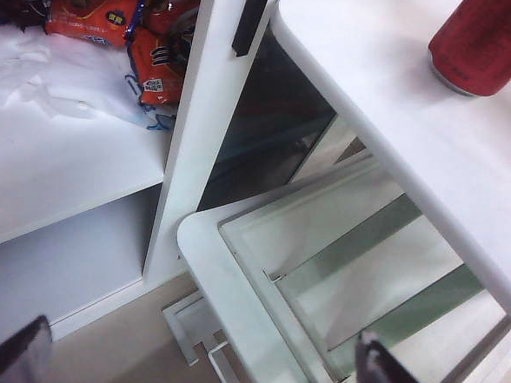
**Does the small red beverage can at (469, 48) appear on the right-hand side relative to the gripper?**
Yes

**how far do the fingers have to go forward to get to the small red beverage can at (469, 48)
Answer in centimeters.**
Roughly 22.7 cm

